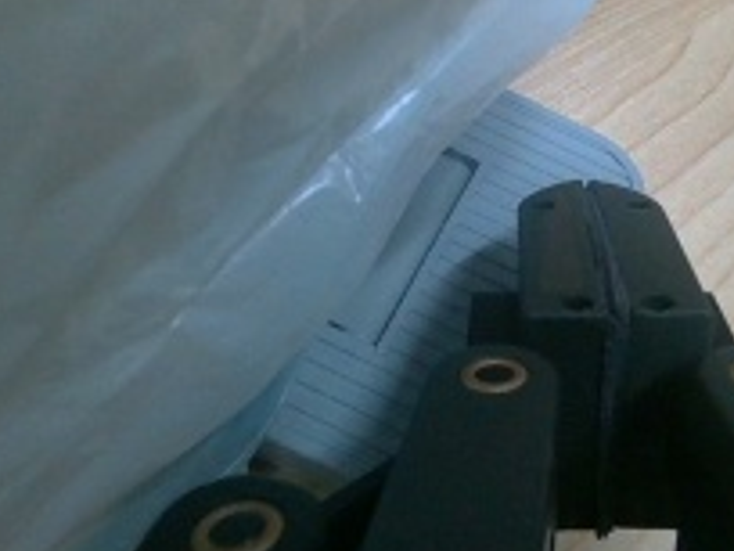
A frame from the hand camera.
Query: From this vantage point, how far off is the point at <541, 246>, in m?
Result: About 0.087 metres
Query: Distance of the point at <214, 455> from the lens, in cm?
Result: About 9.3 centimetres
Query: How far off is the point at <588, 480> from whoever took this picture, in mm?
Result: About 79 millimetres
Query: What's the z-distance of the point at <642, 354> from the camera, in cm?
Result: About 7.4 centimetres
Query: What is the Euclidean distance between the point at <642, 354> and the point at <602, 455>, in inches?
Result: About 0.5 inches
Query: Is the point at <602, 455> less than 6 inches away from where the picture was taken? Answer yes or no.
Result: Yes
